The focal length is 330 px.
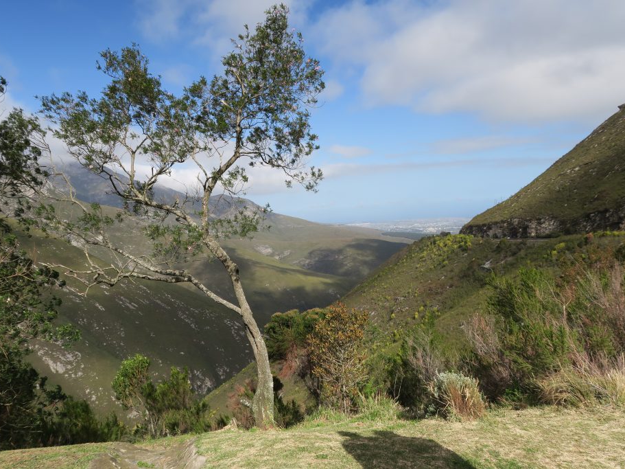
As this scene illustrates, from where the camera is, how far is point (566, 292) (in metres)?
12.8

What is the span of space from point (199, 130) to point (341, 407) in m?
13.7

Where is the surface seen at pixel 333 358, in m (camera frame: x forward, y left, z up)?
(16.17, -1.00, -6.08)

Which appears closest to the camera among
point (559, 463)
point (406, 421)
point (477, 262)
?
point (559, 463)

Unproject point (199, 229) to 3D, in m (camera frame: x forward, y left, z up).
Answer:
(14.67, 5.17, 0.22)

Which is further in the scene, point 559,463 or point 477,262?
point 477,262

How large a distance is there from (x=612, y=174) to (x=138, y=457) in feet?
254

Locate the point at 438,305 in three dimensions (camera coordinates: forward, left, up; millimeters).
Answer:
(48470, -18209, -10263)

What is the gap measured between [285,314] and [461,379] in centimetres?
2587

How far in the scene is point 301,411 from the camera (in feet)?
67.1

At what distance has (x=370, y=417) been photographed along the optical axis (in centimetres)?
1045

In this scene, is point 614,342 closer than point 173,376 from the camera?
Yes

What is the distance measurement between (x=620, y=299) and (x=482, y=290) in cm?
3490

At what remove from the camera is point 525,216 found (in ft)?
212

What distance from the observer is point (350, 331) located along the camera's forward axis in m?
16.5

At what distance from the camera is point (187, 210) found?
53.8 feet

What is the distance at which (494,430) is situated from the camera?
7.49 meters

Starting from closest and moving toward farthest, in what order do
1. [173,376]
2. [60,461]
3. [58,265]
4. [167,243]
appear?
[60,461]
[58,265]
[167,243]
[173,376]

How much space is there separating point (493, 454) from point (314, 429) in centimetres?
515

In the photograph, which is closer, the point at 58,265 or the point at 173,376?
the point at 58,265

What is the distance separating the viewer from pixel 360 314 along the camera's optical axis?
59.0 ft

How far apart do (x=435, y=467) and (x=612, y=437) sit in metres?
3.61

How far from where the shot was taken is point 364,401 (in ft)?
39.5
